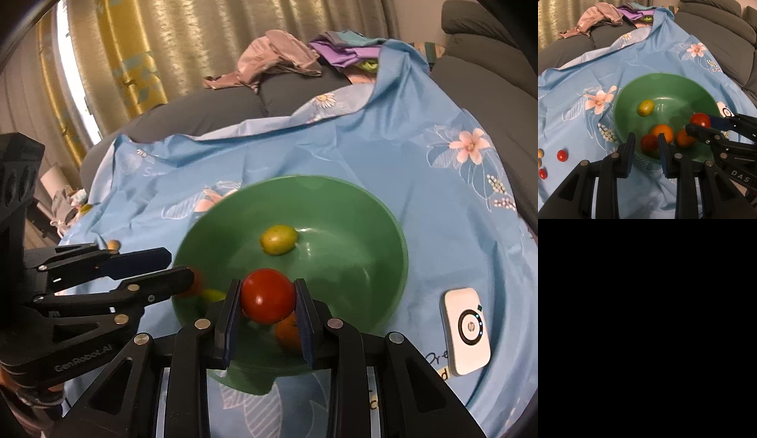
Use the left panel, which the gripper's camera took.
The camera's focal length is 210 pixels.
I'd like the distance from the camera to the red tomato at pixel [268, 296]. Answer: 4.0 inches
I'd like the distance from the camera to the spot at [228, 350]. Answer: 2.8 inches
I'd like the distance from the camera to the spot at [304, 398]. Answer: 5.2 inches
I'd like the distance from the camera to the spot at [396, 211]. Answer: 10.6 inches
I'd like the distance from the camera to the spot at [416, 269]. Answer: 7.7 inches
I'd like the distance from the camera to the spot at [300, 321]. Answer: 3.5 inches
